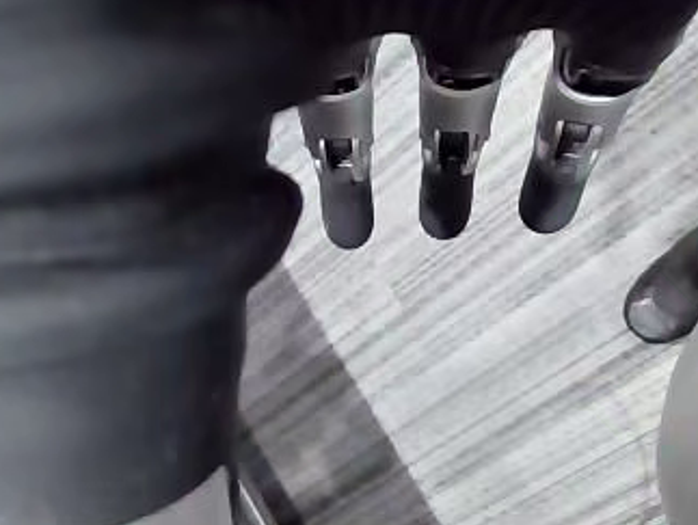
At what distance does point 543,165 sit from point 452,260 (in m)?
0.47

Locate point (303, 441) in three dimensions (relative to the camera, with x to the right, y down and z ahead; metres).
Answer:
(-0.051, 0.197, 0.701)

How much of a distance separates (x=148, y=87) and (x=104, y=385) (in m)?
0.03

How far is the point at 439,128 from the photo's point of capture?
156mm

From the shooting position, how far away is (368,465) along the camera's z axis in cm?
66.3

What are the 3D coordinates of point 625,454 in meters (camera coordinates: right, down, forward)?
(0.243, 0.169, 0.543)

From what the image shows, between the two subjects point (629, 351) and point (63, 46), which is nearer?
point (63, 46)

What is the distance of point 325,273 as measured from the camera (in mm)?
685

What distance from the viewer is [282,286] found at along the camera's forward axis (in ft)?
2.34

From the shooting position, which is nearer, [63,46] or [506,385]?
[63,46]

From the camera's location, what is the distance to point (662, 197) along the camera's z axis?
0.53 meters

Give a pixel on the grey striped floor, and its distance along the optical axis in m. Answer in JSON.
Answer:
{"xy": [444, 415], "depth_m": 0.624}

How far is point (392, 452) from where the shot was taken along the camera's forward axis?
2.135ft

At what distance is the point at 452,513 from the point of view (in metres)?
0.62

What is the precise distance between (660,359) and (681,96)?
21.6cm

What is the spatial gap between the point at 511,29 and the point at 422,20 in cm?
1.2

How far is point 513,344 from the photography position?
591 millimetres

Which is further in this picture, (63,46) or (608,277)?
(608,277)
